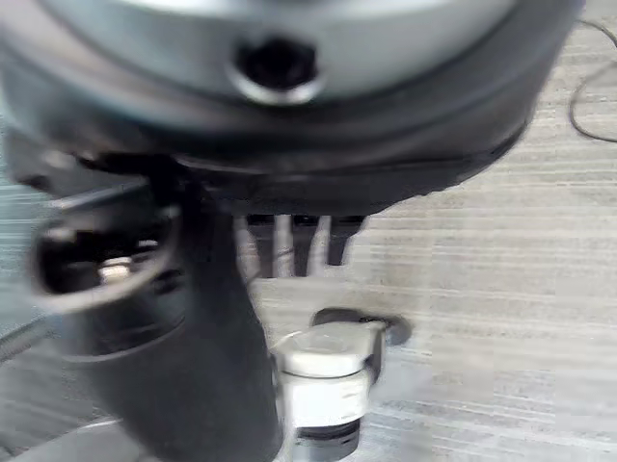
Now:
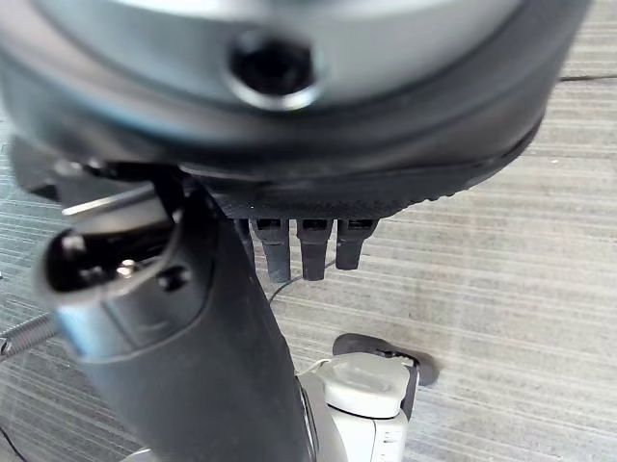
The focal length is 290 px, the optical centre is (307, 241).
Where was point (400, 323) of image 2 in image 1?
[371, 291]
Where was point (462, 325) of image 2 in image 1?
[429, 285]
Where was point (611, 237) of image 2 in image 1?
[566, 183]
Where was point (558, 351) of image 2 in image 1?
[522, 298]
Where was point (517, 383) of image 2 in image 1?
[485, 332]
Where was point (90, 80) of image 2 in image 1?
moved
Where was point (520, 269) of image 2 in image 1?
[480, 223]
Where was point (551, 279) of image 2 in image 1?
[511, 230]
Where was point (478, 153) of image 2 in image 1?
on the gripper
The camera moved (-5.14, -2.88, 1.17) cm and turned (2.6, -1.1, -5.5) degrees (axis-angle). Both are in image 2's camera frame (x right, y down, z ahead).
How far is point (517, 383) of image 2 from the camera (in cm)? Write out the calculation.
Match in image 1: (485, 332)
Lens distortion: small
Corrected for the turn = (485, 332) rotated by (-2.6, 1.1, 5.5) degrees = (485, 365)
Disparity in x = 485 - 517 = -32 px
Pixels from centre = 485 - 307 = 178 px
Depth = (focal length × move right - pixels from centre × move ahead) / disparity = (290 × (-5.14) - 178 × 1.17) / (-32) = (-1490.6 - 208.26) / (-32) = -1698.86 / (-32) = 53.1 cm
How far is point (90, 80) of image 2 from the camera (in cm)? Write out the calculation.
Match in image 1: it moved, so can't triangulate
Estimated depth ≈ 4.5 cm
